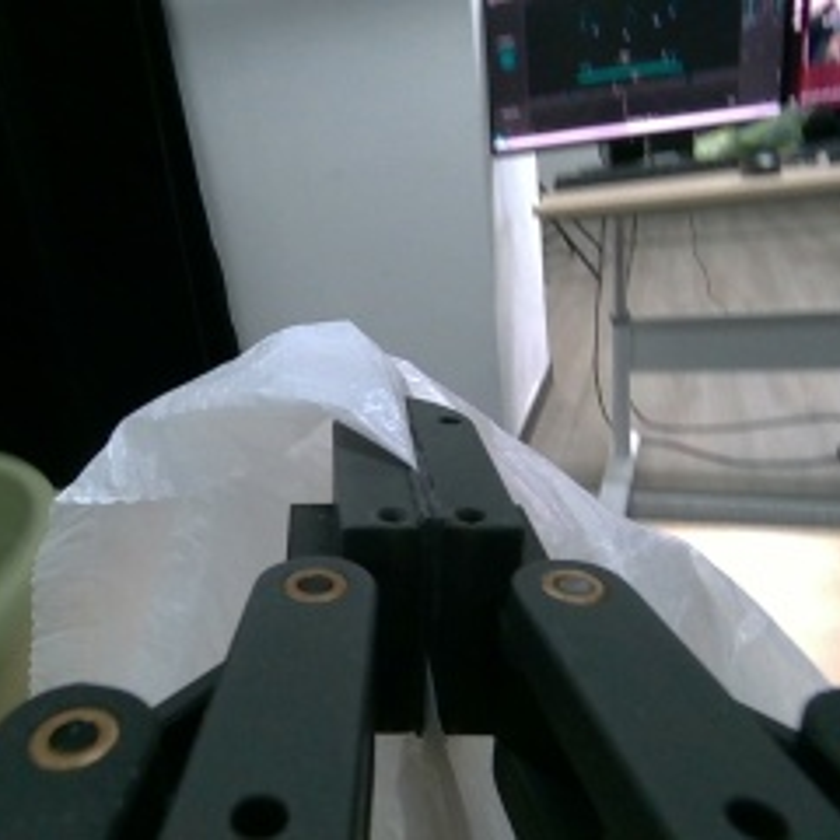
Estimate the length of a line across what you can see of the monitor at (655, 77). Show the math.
Actual size ≈ 60.0 cm
Edge pixels: (488, 77), (782, 77)
Apparent size = 782 - 488 = 294 px
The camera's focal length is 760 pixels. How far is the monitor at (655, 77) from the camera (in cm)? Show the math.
Distance = focal length * actual size / apparent size = 760 * 60.0 / 294 = 155.1 cm
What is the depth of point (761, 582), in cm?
46.4
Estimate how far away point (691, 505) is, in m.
1.753
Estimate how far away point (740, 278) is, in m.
3.483
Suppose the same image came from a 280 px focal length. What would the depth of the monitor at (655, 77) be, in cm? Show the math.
Distance = focal length * actual size / apparent size = 280 * 60.0 / 294 = 57.1 cm
